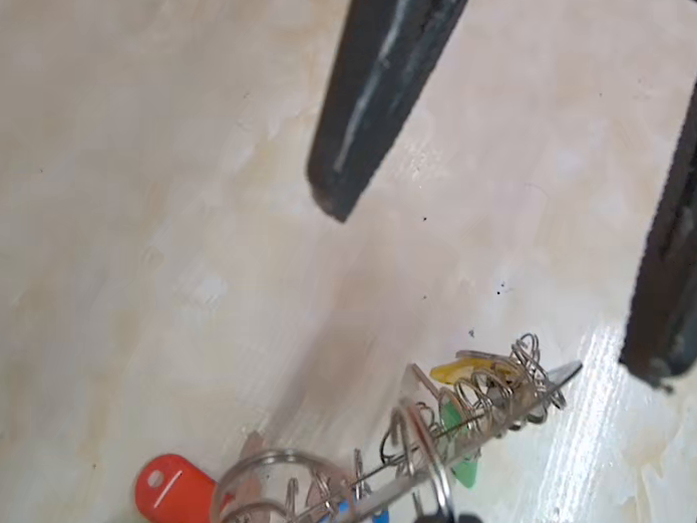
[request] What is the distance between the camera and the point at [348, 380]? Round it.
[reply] approximately 30 cm
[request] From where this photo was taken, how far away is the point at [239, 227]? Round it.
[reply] approximately 31 cm
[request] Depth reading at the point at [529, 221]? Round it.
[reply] approximately 33 cm
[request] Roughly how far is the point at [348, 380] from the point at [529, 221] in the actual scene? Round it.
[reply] approximately 11 cm
